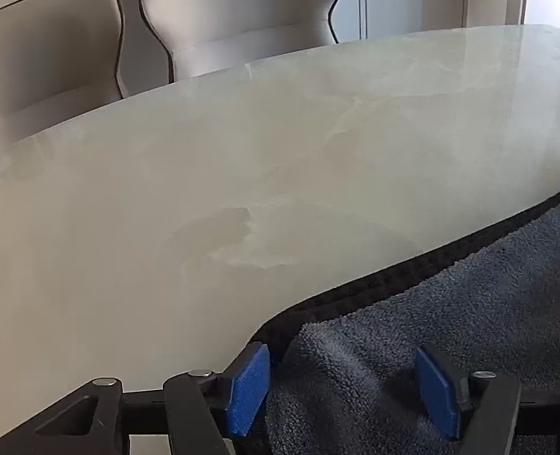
Input: How much distance lies between pixel <478, 159> and the marble table at <222, 184>, point to point?
A: 0.170 m
B: 0.082 m
Output: A
Input: How far is pixel <452, 89> from me, looking through this camera?
A: 0.495 m
B: 0.351 m
C: 0.250 m
D: 0.696 m
Output: B
Input: the camera and the marble table at <222, 184> less than 0.2 m apart?
A: Yes
B: No
Output: B
Input: For this image, is pixel <197, 355> less than 0.083 m away from the camera?
A: No
B: Yes
Output: A
Input: Who's closer to the camera, pixel <478, 159> or pixel <16, 21>?
A: pixel <16, 21>
B: pixel <478, 159>
Output: B
Input: Find the distance between pixel <304, 98> and the camera.
A: 0.167 m
B: 0.362 m
Output: B
Input: I need to know which of pixel <23, 227> and pixel <444, 76> is farther from the camera.
A: pixel <23, 227>
B: pixel <444, 76>
Output: B
